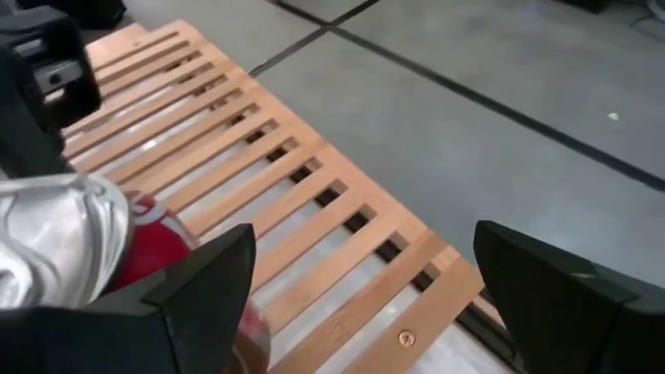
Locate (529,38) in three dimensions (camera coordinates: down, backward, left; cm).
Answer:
(-84.7, -192.1, -112.8)

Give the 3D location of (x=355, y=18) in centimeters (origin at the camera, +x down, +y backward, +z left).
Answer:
(-110.2, -220.5, -15.8)

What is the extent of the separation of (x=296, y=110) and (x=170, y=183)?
61.28 inches

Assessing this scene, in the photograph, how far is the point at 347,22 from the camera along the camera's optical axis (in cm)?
218.4

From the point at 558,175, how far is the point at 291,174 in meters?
1.49

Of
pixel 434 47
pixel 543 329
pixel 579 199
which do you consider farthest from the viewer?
pixel 434 47

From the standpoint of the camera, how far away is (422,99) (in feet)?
5.64

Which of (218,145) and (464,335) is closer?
(218,145)

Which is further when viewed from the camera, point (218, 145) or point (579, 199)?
point (579, 199)

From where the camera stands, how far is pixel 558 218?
4.170ft

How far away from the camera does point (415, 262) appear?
19.9 cm

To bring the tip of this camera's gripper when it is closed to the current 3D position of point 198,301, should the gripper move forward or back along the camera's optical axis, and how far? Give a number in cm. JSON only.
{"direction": "back", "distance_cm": 3.7}

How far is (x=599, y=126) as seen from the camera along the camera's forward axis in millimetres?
1518

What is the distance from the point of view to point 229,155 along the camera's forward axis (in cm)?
26.6

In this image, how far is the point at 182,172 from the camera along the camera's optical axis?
0.25 metres

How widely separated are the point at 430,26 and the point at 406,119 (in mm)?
828

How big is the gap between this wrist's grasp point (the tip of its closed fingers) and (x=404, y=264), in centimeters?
9.9

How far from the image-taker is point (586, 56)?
1.80 metres

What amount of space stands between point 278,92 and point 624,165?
5.318 feet

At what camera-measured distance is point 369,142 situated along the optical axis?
1576mm

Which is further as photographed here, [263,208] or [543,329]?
[263,208]

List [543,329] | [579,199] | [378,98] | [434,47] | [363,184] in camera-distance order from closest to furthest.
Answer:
1. [543,329]
2. [363,184]
3. [579,199]
4. [378,98]
5. [434,47]

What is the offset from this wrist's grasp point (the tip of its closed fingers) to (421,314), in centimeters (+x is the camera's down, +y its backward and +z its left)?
(4.9, -7.2, -3.7)

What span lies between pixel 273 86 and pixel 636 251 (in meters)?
1.74

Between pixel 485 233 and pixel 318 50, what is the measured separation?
6.935 ft

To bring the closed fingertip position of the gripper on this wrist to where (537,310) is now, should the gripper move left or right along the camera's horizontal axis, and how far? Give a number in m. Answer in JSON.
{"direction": "right", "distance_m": 0.038}

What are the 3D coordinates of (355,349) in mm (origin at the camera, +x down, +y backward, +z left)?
(86, -179, -13)
